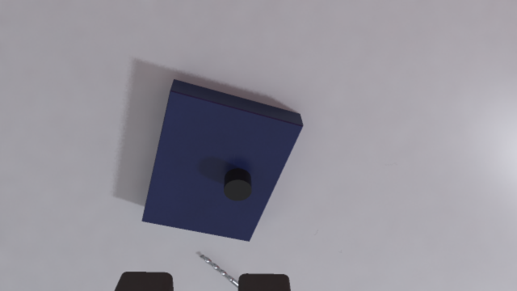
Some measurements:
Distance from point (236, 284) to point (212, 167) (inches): 4.6
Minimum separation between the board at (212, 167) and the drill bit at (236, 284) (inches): 1.3
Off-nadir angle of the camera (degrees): 35
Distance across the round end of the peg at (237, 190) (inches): 0.6
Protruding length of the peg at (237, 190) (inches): 0.4
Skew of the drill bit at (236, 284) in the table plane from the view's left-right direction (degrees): 56
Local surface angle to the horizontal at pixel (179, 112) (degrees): 0
